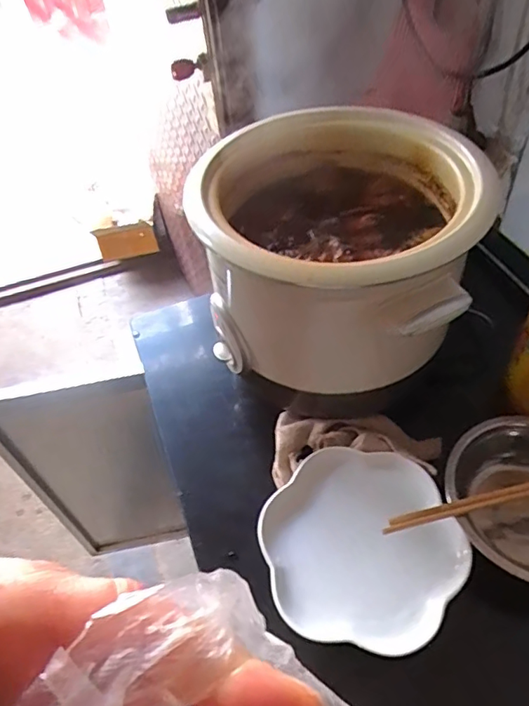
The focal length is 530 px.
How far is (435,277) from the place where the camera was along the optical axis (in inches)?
17.35

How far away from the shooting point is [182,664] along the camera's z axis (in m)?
0.125

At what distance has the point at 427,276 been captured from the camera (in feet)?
1.427

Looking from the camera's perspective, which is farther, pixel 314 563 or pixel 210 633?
pixel 314 563

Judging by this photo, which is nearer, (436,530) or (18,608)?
(18,608)

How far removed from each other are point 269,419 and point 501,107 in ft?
1.727

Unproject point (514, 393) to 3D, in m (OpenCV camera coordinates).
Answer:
(0.281, 0.045, 0.594)

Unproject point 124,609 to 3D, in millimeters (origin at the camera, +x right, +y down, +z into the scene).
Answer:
(-34, 63, 130)

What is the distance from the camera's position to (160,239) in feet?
7.488

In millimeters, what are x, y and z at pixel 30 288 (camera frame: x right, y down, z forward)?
(-909, -249, 2056)

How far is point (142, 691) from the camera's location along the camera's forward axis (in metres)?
0.124

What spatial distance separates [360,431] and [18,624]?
1.527 feet

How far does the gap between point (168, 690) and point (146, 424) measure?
73.1cm

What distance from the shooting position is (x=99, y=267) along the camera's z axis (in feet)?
7.006

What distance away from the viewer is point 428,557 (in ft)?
1.608

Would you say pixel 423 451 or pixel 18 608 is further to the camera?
pixel 423 451

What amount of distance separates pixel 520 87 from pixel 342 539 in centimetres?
60.6

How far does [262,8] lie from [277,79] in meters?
0.175

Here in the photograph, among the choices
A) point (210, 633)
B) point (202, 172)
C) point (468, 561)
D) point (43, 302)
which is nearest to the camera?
point (210, 633)

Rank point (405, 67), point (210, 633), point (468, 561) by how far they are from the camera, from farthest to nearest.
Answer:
point (405, 67), point (468, 561), point (210, 633)

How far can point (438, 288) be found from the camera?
0.450 meters

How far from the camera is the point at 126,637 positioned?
0.413 feet

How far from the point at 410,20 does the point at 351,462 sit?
62.1 centimetres
